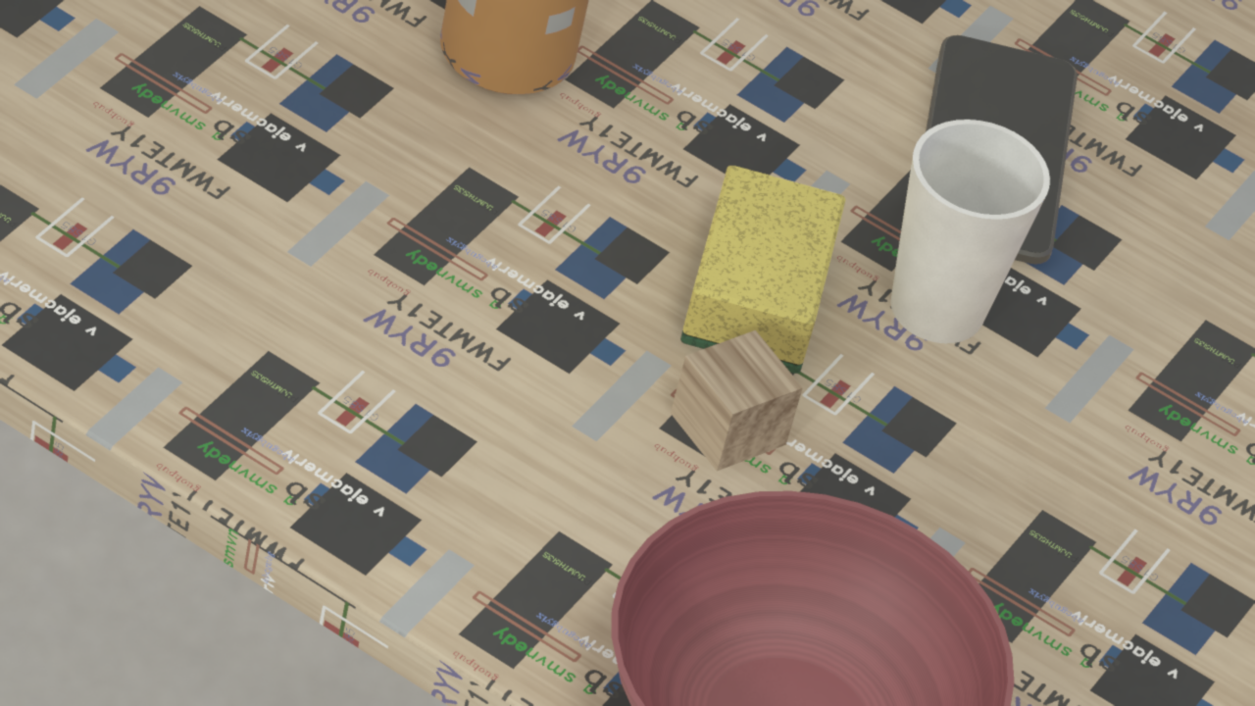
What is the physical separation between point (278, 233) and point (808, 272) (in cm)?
26.4

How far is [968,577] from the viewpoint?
2.144m

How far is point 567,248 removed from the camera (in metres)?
2.331

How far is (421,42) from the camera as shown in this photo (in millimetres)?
2416

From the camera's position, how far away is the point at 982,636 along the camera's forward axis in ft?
7.004

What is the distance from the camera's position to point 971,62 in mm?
2466

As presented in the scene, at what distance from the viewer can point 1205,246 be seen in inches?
94.93

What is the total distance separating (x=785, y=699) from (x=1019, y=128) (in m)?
0.423

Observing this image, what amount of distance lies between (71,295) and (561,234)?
25.4cm

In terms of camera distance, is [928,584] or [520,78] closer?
[928,584]

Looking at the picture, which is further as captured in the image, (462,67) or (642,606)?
(462,67)

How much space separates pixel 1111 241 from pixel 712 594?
1.191ft

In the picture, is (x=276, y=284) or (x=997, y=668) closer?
(x=997, y=668)

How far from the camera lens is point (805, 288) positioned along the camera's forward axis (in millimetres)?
2284

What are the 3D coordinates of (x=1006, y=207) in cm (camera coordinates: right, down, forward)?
(19.0, -7.3, 231.5)

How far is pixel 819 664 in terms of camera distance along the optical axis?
2.166 metres

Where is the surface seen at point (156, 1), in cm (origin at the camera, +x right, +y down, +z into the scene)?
(-24.5, -18.3, 240.3)
